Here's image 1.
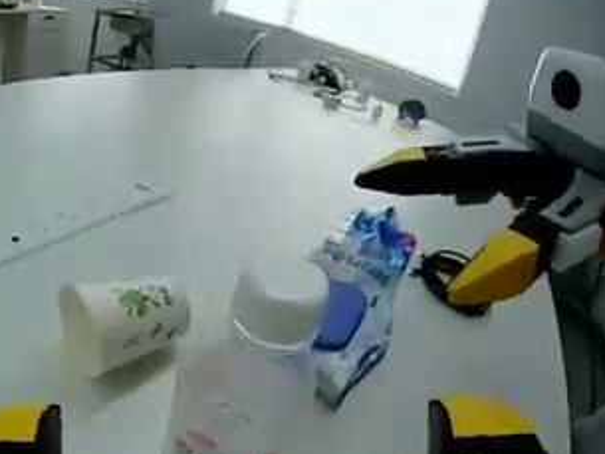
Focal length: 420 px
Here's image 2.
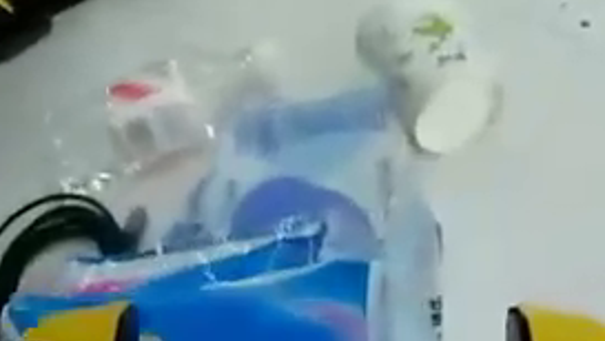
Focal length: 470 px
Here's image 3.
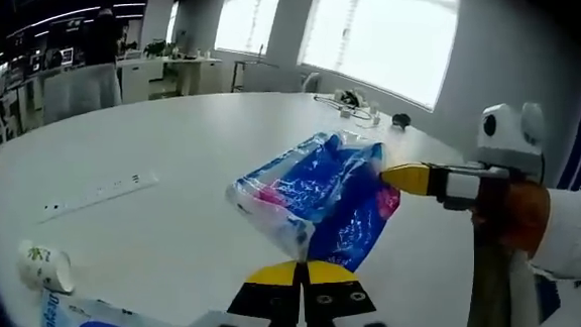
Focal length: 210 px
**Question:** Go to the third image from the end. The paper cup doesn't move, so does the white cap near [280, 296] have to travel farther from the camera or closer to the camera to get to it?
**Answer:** Farther

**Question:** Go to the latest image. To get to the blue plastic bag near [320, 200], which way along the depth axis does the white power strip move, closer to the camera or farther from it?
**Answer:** Closer

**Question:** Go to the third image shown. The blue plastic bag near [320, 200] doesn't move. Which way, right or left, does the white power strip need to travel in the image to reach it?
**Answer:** Right

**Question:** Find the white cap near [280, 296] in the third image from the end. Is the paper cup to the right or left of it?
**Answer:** Left

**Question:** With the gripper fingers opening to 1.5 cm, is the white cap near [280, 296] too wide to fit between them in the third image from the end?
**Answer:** Yes

